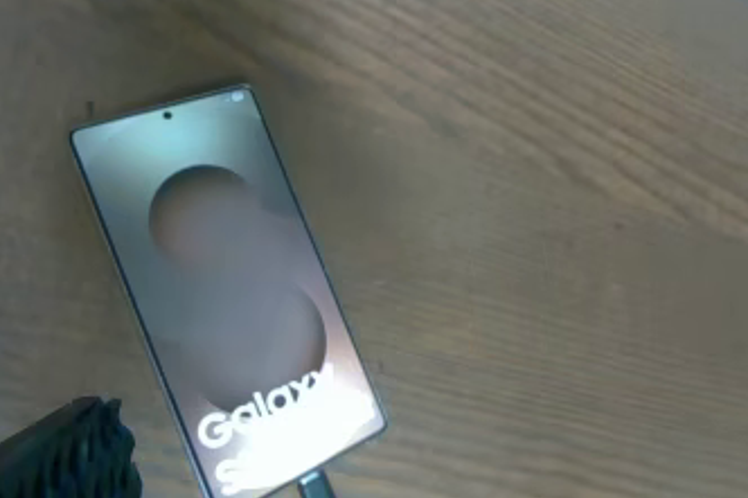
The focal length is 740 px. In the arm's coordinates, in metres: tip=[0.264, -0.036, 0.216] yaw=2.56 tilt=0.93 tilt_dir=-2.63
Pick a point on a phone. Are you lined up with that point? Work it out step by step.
Phone: at (275, 406)
Going straight down, the gripper lands at: (162, 435)
Offset right in the picture ≈ 0.041 m
Offset up in the picture ≈ 0.012 m
Picture right, in the arm's axes = (cos(yaw), sin(yaw)) = (cos(2.56), sin(2.56)) = (-0.836, 0.549)
Picture up, in the arm's axes = (-sin(yaw), cos(yaw)) = (-0.549, -0.836)
Move = offset right × picture right + offset up × picture up = 0.041 × (-0.836, 0.549) + 0.012 × (-0.549, -0.836) = (-0.041, 0.012) m
Target = tip + move = (0.264, -0.036) + (-0.041, 0.012) = (0.223, -0.024) m
Distance to move = √((-0.041)² + 0.012²) = 0.043 m
Lined up (within 0.02 m)? 0.043 ≥ 0.02, so no
